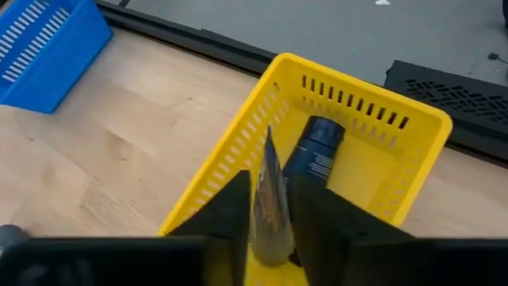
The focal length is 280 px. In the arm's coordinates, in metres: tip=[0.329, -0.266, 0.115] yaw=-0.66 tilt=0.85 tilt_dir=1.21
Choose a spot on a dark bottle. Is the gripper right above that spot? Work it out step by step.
Dark bottle: at (316, 150)
Spot straight below the gripper: (303, 221)
Gap right in the picture ~ 0.016 m
Gap up in the picture ~ 0.044 m
Picture right, in the arm's axes = (cos(yaw), sin(yaw)) = (cos(-0.66), sin(-0.66)) = (0.790, -0.613)
Picture up, in the arm's axes = (-sin(yaw), cos(yaw)) = (0.613, 0.790)
Move = gap right * picture right + gap up * picture up = 0.016 * (0.790, -0.613) + 0.044 * (0.613, 0.790) = (0.040, 0.025) m
Target = tip + move = (0.329, -0.266) + (0.040, 0.025) = (0.369, -0.241) m
Distance to move = sqrt(0.040**2 + 0.025**2) = 0.047 m
Lined up (within 0.02 m)? 0.047 >= 0.02, so no
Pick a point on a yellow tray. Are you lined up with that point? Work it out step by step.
Yellow tray: at (368, 90)
Spot straight below the gripper: (303, 221)
Gap right in the picture ~ 0.052 m
Gap up in the picture ~ 0.064 m
Picture right, in the arm's axes = (cos(yaw), sin(yaw)) = (cos(-0.66), sin(-0.66)) = (0.790, -0.613)
Picture up, in the arm's axes = (-sin(yaw), cos(yaw)) = (0.613, 0.790)
Move = gap right * picture right + gap up * picture up = 0.052 * (0.790, -0.613) + 0.064 * (0.613, 0.790) = (0.080, 0.019) m
Target = tip + move = (0.329, -0.266) + (0.080, 0.019) = (0.409, -0.247) m
Distance to move = sqrt(0.080**2 + 0.019**2) = 0.082 m
Lined up (within 0.02 m)? 0.082 >= 0.02, so no
